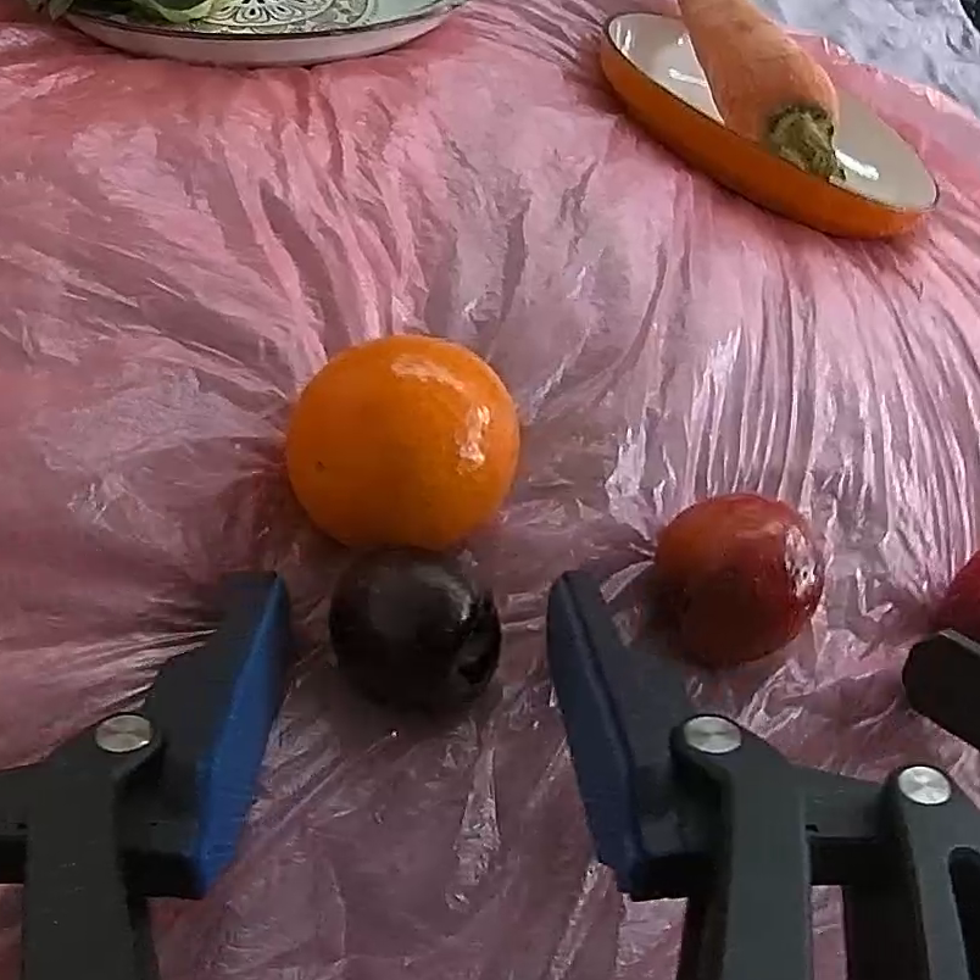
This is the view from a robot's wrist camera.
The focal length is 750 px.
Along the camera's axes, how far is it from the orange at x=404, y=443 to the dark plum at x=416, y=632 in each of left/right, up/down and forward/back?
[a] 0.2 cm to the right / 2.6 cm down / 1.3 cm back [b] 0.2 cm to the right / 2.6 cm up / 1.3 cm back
[a]
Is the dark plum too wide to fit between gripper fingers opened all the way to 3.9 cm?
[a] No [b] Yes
[a]
